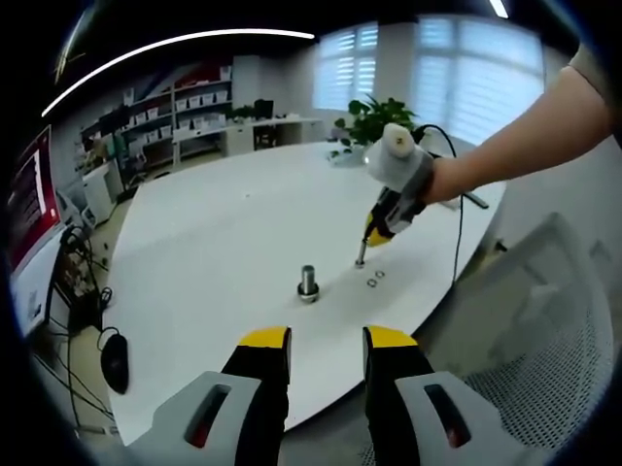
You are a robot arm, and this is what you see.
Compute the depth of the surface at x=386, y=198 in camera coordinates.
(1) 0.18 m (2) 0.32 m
(2) 0.32 m
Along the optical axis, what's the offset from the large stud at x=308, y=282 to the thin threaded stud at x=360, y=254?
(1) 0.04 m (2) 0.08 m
(2) 0.08 m
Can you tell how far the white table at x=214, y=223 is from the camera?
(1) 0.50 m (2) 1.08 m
(1) 0.50 m
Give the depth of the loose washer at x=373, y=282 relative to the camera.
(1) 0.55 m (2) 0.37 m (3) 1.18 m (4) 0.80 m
(2) 0.37 m
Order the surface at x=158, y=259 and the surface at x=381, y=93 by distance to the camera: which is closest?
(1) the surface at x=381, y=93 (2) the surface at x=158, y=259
(2) the surface at x=158, y=259
